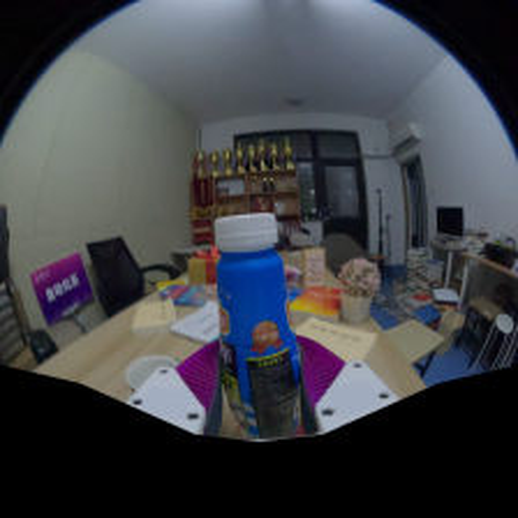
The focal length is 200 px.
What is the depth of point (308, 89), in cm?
212.8
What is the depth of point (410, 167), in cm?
273.2
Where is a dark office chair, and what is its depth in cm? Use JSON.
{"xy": [114, 269], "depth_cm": 130.3}
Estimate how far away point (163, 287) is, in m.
0.787
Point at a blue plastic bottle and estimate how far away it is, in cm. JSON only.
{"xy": [255, 324], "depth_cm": 9.6}
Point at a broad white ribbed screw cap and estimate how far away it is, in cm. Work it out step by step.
Pixel: (246, 232)
Edge pixels: (245, 213), (245, 250)
Size in pixels = 250 - 213 = 37 px
Real size ≈ 1.8 cm
Distance = focal length · real size / size in pixels = 200 · 1.8 / 37 = 9.7 cm
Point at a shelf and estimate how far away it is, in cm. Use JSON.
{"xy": [250, 195], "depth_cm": 325.8}
